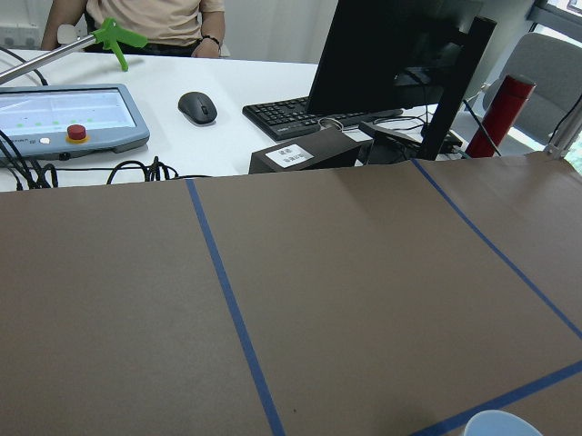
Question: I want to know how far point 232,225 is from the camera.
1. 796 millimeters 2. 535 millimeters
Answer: 2

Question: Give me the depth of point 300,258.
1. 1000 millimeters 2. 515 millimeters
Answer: 2

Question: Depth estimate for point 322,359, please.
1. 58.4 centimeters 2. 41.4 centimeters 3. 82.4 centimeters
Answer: 2

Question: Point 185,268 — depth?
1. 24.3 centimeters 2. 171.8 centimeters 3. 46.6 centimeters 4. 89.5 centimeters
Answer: 3

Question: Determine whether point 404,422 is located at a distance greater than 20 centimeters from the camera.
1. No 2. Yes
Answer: 2

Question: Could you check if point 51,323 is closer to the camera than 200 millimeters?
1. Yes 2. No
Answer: 2

